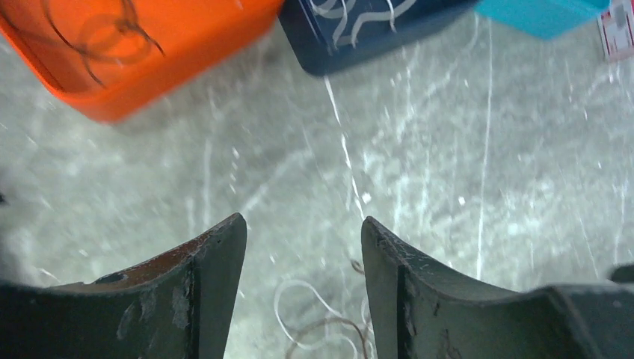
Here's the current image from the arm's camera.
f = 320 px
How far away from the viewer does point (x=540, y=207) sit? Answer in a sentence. The z-distance from the camera to point (x=540, y=207) is 0.377 meters.
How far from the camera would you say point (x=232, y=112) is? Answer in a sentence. From the viewpoint of this photo, point (x=232, y=112) is 0.280 meters away.
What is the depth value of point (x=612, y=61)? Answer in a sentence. Measured from the camera, point (x=612, y=61) is 0.431 meters away.
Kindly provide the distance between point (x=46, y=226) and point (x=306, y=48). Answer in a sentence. A straight line from point (x=46, y=226) to point (x=306, y=48) would be 0.244 meters long.
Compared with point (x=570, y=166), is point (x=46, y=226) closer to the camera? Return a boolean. True
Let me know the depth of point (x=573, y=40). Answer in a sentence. Seen from the camera, point (x=573, y=40) lies at a depth of 0.412 meters.
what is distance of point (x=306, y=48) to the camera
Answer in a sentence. Measured from the camera, point (x=306, y=48) is 0.275 meters away.
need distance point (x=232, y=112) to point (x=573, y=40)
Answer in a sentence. The segment joining point (x=232, y=112) and point (x=573, y=40) has a length of 0.443 meters.
